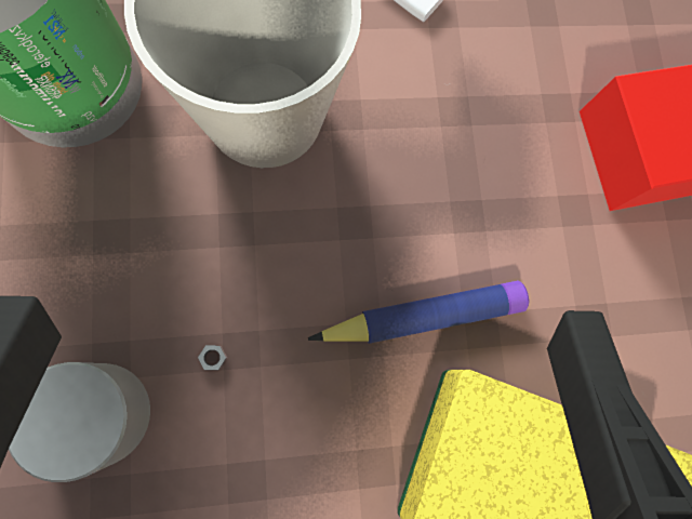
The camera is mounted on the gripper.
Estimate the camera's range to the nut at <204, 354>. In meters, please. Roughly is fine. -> Approximately 0.22 m
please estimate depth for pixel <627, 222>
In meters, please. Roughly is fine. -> Approximately 0.25 m
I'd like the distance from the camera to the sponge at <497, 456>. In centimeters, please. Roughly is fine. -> Approximately 19 cm
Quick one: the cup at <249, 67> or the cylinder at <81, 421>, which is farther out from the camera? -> The cup
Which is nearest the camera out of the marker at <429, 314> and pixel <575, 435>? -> Pixel <575, 435>
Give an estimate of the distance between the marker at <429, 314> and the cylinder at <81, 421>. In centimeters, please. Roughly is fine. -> Approximately 13 cm
